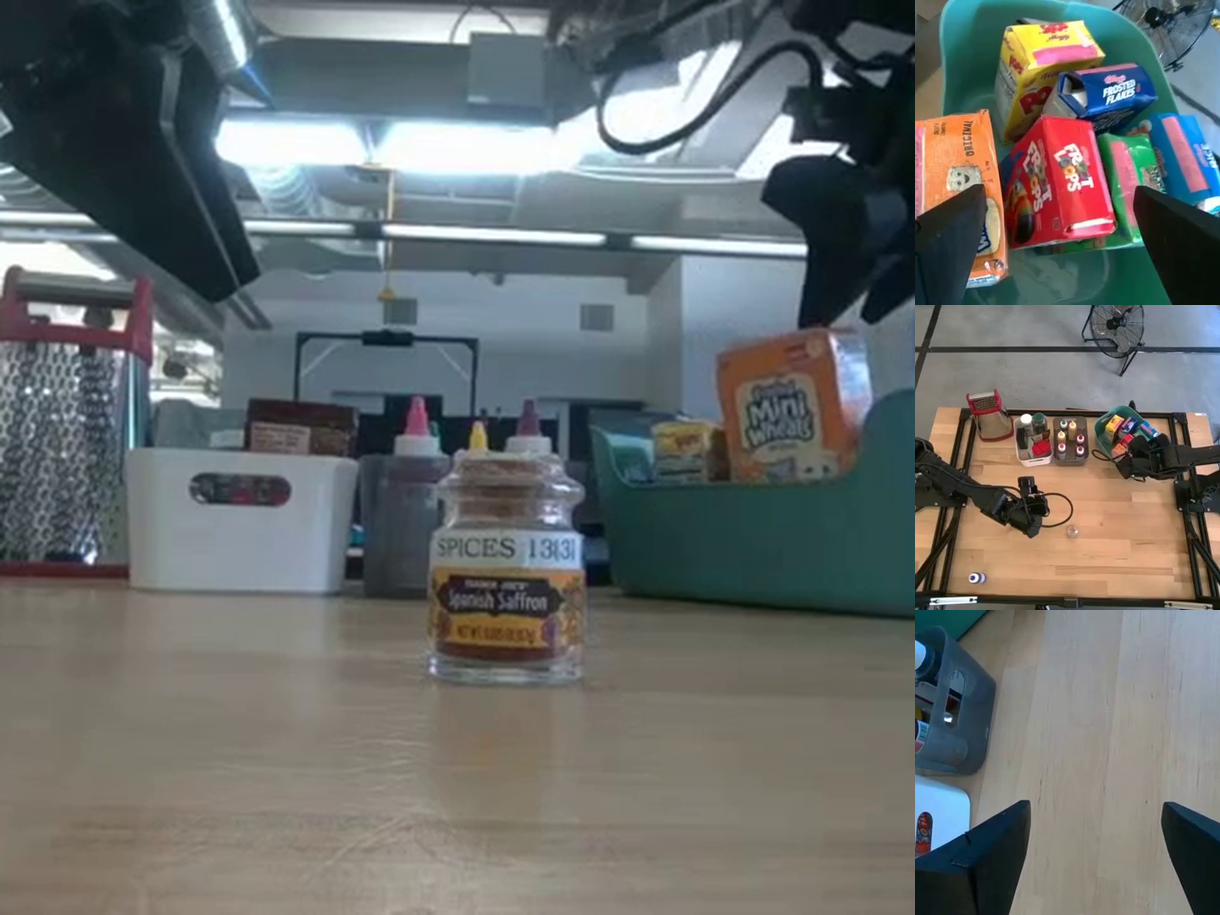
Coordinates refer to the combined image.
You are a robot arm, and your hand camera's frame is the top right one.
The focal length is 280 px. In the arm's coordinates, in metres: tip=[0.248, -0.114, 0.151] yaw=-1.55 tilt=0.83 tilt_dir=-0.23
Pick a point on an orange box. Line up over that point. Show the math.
Orange box: at (947, 188)
Where the gripper would land: (1021, 228)
Gap right in the image ≈ -0.046 m
Gap up in the image ≈ 0.012 m
Image right, in the arm's axes = (cos(yaw), sin(yaw)) = (cos(-1.55), sin(-1.55)) = (0.021, -1.000)
Image up, in the arm's axes = (-sin(yaw), cos(yaw)) = (1.000, 0.021)
Move = gap right × image right + gap up × image up = -0.046 × (0.021, -1.000) + 0.012 × (1.000, 0.021) = (0.011, 0.046) m
Target = tip + move = (0.248, -0.114) + (0.011, 0.046) = (0.259, -0.068) m
Distance to move = √(0.011² + 0.046²) = 0.047 m
Lined up to begin with (within 0.02 m)? 0.047 ≥ 0.02, so no
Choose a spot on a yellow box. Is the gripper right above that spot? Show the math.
Yellow box: at (1042, 58)
Where the gripper would land: (1021, 228)
Gap right in the image ≈ 0.005 m
Gap up in the image ≈ 0.114 m
Image right, in the arm's axes = (cos(yaw), sin(yaw)) = (cos(-1.55), sin(-1.55)) = (0.021, -1.000)
Image up, in the arm's axes = (-sin(yaw), cos(yaw)) = (1.000, 0.021)
Move = gap right × image right + gap up × image up = 0.005 × (0.021, -1.000) + 0.114 × (1.000, 0.021) = (0.114, -0.003) m
Target = tip + move = (0.248, -0.114) + (0.114, -0.003) = (0.362, -0.117) m
Distance to move = √(0.114² + (-0.003)²) = 0.114 m
Lined up (within 0.02 m)? 0.114 ≥ 0.02, so no
